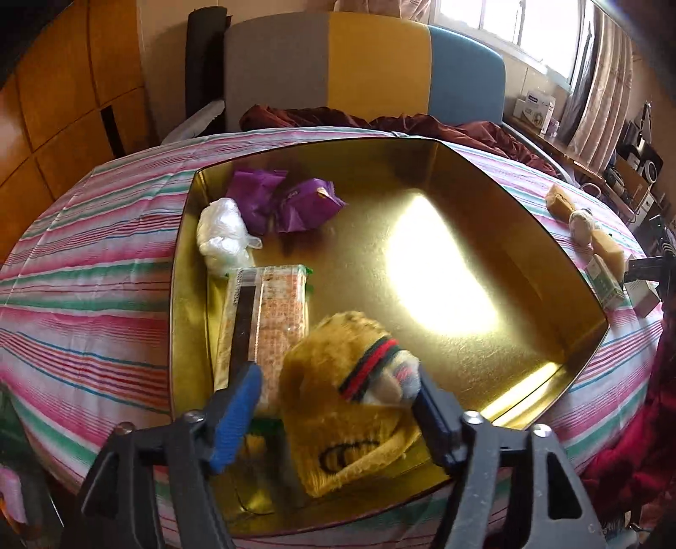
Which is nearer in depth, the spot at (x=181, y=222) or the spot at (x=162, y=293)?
The closer one is the spot at (x=181, y=222).
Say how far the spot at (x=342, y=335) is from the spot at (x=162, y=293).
Somewhere around 16.4 centimetres.
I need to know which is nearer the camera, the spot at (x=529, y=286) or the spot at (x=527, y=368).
the spot at (x=527, y=368)
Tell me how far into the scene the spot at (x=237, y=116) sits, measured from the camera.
Its depth is about 73.8 centimetres.
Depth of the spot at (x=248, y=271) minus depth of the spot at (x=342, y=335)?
5.3 centimetres.
